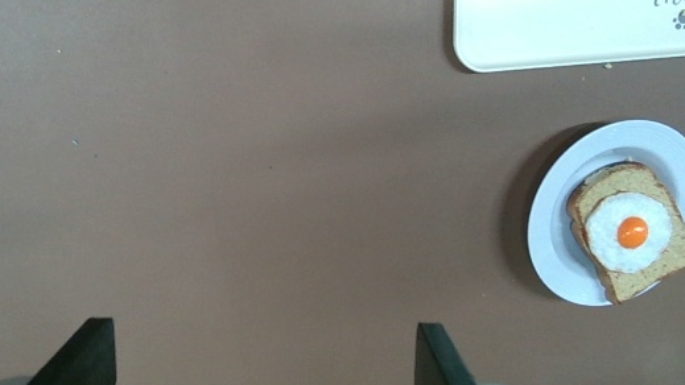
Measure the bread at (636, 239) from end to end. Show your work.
Real size ≈ 14.3 cm
Edge pixels: (599, 170), (658, 280)
Size in the image = √((658 - 599)² + (280 - 170)²) = 125 px
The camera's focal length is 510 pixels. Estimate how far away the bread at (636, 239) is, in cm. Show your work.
Distance = focal length × real size / size in the image = 510 × 14.3 / 125 = 58.3 cm
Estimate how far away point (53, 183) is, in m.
0.49
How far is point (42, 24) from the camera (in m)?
0.46
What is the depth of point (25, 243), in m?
0.50
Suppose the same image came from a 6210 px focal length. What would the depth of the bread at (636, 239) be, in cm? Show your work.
Distance = focal length × real size / size in the image = 6210 × 14.3 / 125 = 710.4 cm
